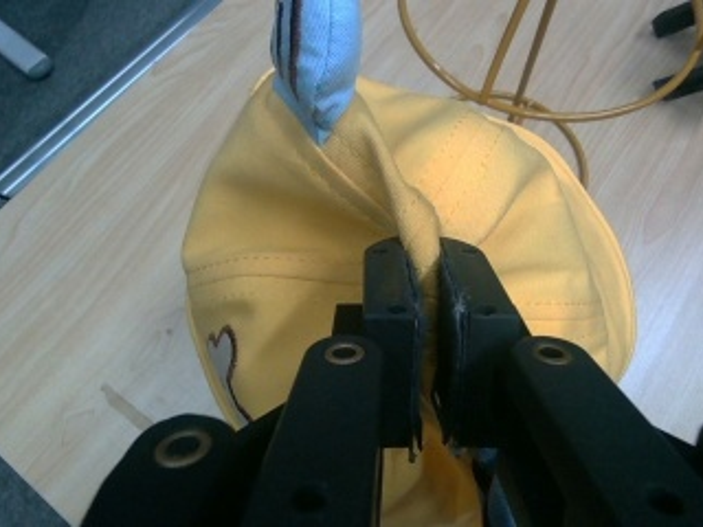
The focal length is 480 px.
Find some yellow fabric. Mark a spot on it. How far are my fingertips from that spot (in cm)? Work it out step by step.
Where the fingertips would meet: at (416, 295), depth ≈ 11.4 cm
Yellow fabric: at (425, 170), depth ≈ 14.1 cm
Forward = object depth - fingertip depth = 14.1 - 11.4 = 2.7 cm
Right of the fingertips ≈ 0.5 cm
Down from the fingertips ≈ -3.5 cm
Total distance = √(forward² + right² + down²) = √(2.7² + 0.5² + (-3.5)²) = 4.4 cm
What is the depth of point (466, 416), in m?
0.083
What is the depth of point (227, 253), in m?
0.141
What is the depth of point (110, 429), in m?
0.356
